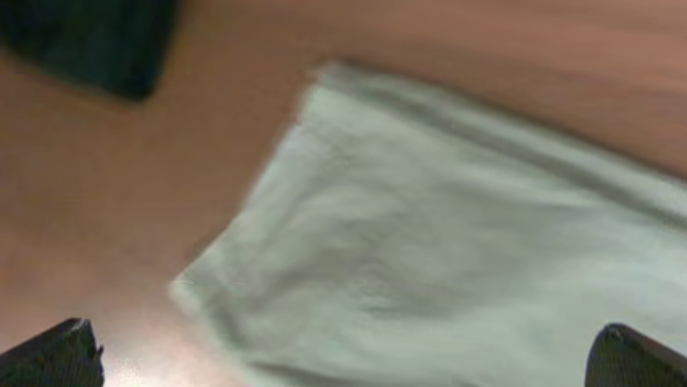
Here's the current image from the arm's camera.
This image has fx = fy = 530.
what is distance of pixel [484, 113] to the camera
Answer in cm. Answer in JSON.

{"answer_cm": 35.1}

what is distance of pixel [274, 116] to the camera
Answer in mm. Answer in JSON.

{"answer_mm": 419}

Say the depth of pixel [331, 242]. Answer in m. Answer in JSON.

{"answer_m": 0.385}

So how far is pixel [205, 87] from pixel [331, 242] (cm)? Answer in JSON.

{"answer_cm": 18.3}

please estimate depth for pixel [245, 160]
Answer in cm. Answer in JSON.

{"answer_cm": 42.5}

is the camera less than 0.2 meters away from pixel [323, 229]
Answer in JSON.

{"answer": false}

